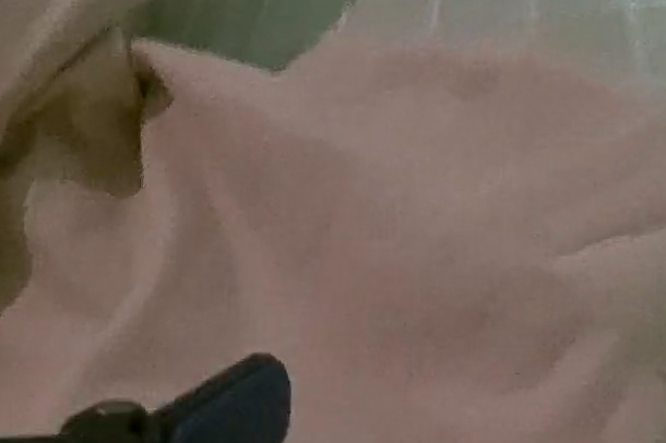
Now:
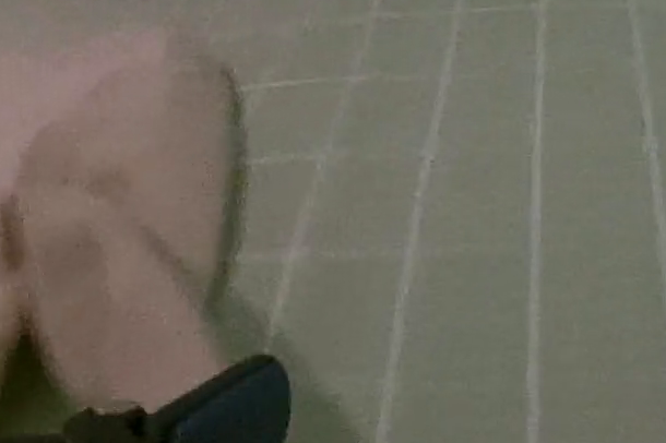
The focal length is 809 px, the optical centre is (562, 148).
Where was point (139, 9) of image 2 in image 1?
out of view
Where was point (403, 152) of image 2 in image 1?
out of view
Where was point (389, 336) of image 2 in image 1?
out of view
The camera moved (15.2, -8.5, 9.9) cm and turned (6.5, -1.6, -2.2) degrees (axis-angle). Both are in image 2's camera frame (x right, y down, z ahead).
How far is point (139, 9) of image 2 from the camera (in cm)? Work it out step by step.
Match in image 1: out of view, so can't triangulate
Depth ≈ 36.8 cm
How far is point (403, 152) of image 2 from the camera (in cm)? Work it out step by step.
Match in image 1: out of view, so can't triangulate
Depth ≈ 26.7 cm
